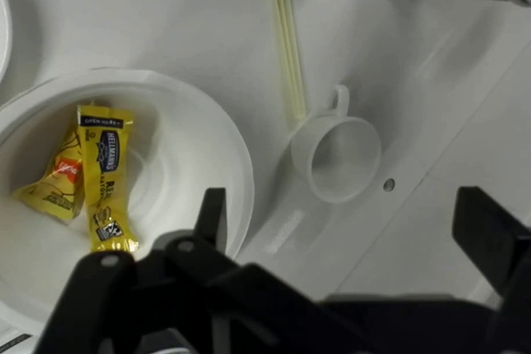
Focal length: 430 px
Give your best guess for how wide the small white mug is.
The small white mug: about 2.4in.
Depth of the pale plastic utensil from the viewer?
11.8in from the camera.
